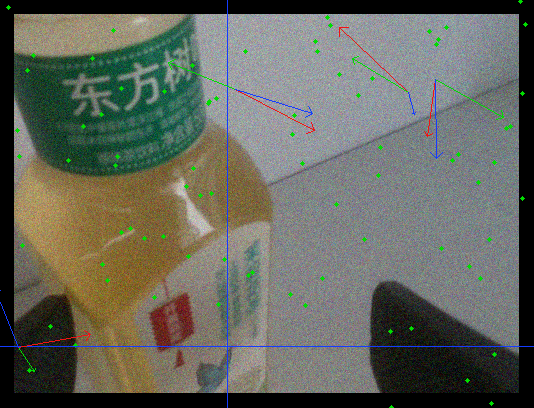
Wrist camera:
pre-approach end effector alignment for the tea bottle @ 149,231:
left 1.8 cm, then up 2.4 cm
